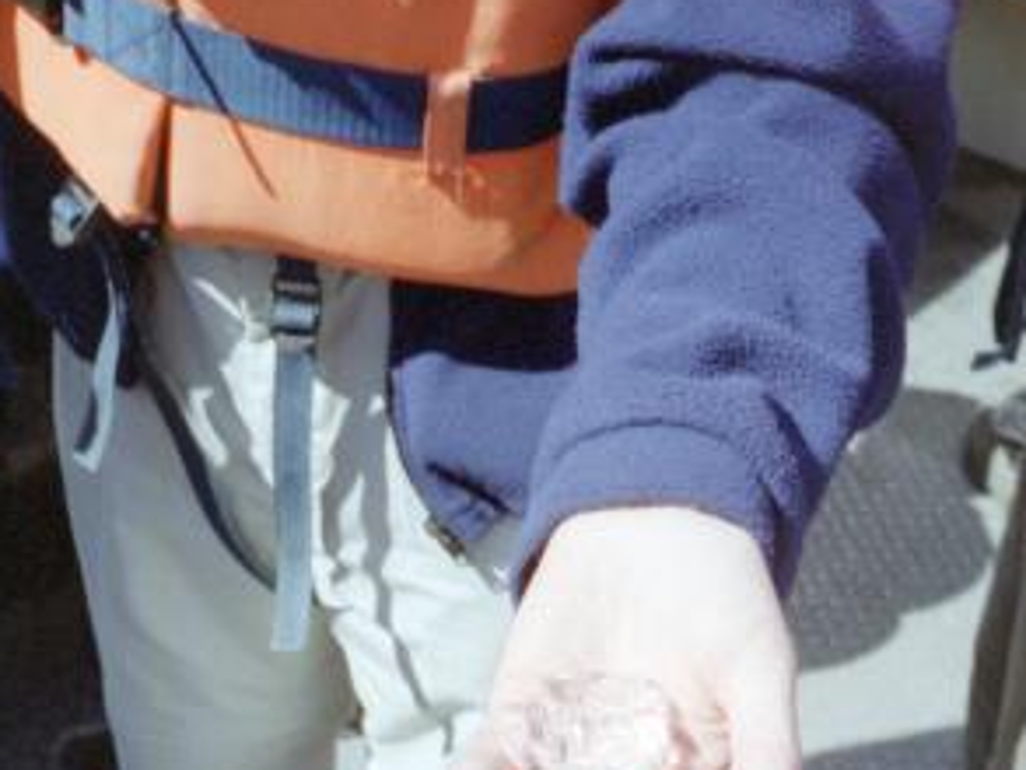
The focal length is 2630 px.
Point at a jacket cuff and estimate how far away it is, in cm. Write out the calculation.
Pixel: (656, 488)
Edge pixels: (534, 488), (768, 495)
Span in pixels = √((768 − 534)² + (495 − 488)²) = 234 px
Physical span ≈ 10.2 cm
Distance from the camera = focal length × physical span / span in pixels = 2630 × 10.2 / 234 = 114.6 cm
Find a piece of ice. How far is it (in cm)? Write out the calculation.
Pixel: (593, 733)
Edge pixels: (498, 729), (674, 736)
Span in pixels = √((674 − 498)² + (736 − 729)²) = 176 px
Physical span ≈ 7.7 cm
Distance from the camera = focal length × physical span / span in pixels = 2630 × 7.7 / 176 = 115.1 cm
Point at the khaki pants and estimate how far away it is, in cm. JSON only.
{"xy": [288, 726], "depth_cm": 156.6}
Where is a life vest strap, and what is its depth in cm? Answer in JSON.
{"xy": [285, 75], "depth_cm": 125.7}
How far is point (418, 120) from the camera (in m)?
1.266
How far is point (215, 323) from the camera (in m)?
1.366
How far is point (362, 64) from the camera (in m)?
1.249
